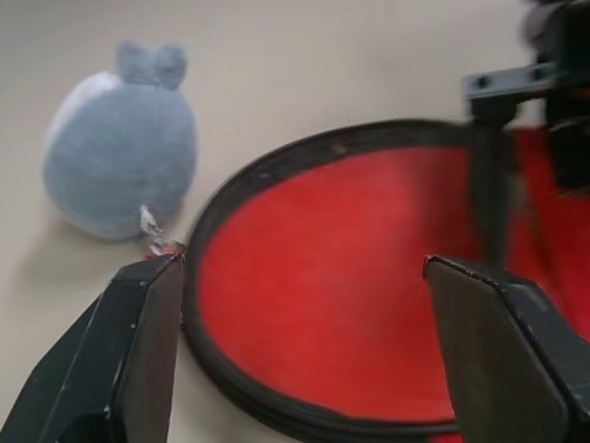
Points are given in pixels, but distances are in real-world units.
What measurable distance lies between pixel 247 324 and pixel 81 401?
17.8 cm

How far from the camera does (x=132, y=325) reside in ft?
0.224

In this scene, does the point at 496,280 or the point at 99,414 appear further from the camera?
the point at 496,280

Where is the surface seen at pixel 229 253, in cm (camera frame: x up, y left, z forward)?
(-1.6, 3.3, 26.6)

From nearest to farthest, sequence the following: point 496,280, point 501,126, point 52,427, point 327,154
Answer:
point 52,427 < point 496,280 < point 501,126 < point 327,154

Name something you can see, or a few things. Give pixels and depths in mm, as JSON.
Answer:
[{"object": "table tennis paddle", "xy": [331, 292], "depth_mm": 243}]

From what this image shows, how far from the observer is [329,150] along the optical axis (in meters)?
0.300

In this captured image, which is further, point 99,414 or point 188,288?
point 188,288

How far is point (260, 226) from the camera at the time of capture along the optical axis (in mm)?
276

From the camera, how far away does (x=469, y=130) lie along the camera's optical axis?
226mm

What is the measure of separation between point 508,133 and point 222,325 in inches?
5.65

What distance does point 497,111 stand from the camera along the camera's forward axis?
216mm

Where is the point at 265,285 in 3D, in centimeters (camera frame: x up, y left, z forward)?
(-3.0, 1.4, 25.1)

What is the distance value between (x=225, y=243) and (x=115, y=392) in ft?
0.692

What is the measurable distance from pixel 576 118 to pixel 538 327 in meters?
0.187

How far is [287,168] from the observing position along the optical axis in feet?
0.979

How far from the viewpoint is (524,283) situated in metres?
0.082

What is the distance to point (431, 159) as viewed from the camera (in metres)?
0.280
